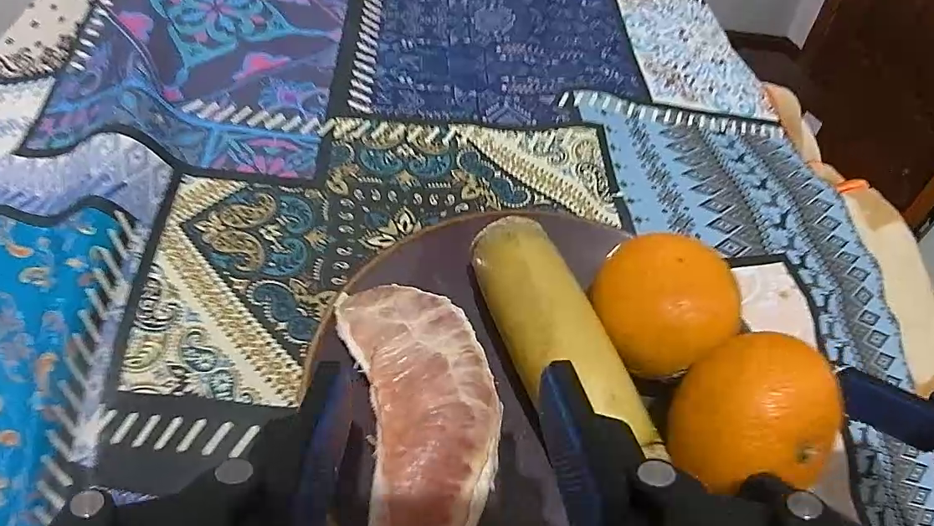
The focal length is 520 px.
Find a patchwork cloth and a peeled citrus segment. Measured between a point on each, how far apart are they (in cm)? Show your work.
Patchwork cloth: pixel (91, 272), depth ≈ 17.3 cm
Peeled citrus segment: pixel (416, 348), depth ≈ 17.1 cm
Offset across the image ≈ 13.6 cm
Depth offset = 17.3 − 17.1 = 0.2 cm
Straight-line distance = √(offset across the image² + depth offset²) = √(13.6² + 0.2²) = 13.6 cm
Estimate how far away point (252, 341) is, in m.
0.191
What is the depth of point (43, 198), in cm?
20.1
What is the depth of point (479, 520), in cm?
15.1
